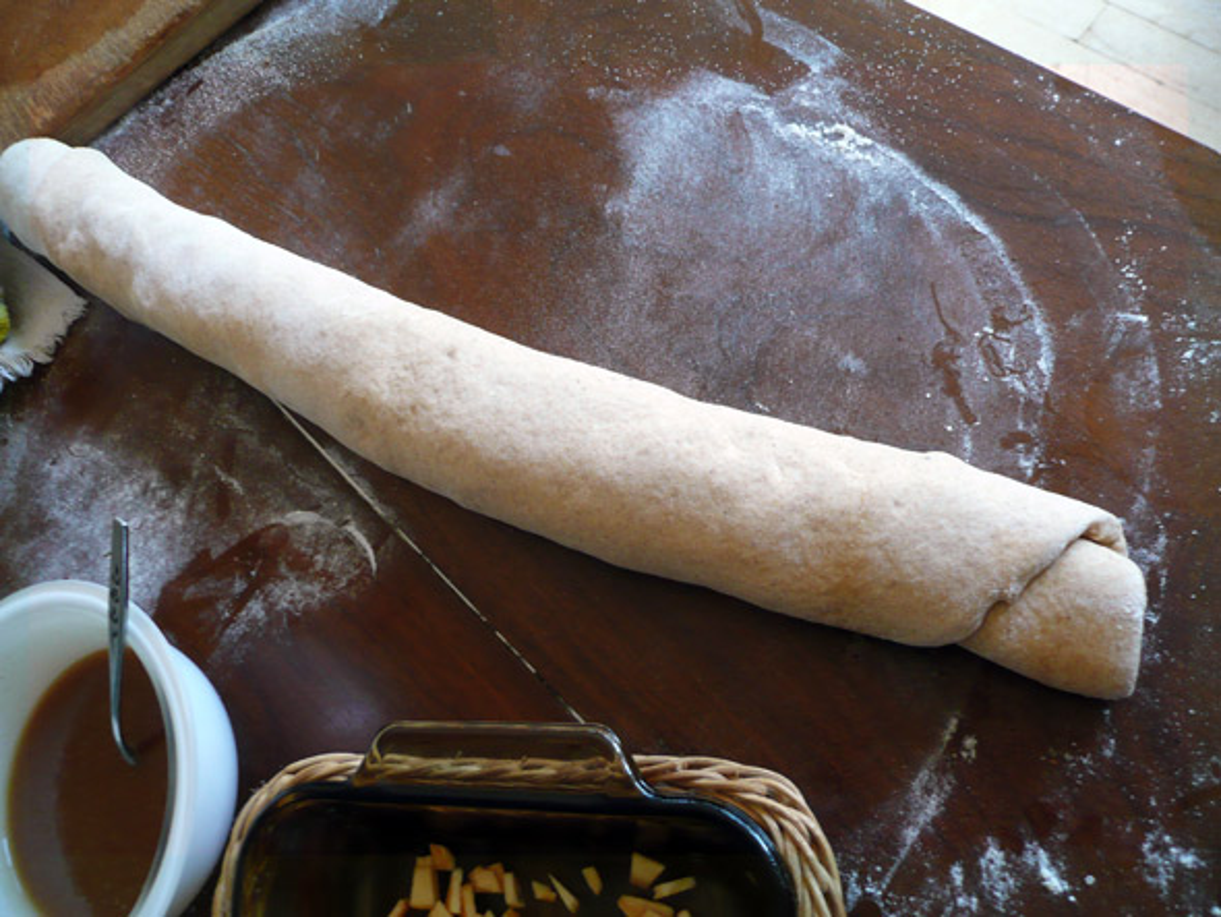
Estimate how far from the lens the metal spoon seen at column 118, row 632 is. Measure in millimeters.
594 mm

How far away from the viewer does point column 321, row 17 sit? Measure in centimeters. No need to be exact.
83 cm

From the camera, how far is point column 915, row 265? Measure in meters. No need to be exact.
0.72 m

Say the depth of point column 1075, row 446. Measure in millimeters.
678 mm

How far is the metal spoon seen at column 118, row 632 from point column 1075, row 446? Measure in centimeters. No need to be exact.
50 cm

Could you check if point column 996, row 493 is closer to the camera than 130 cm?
yes

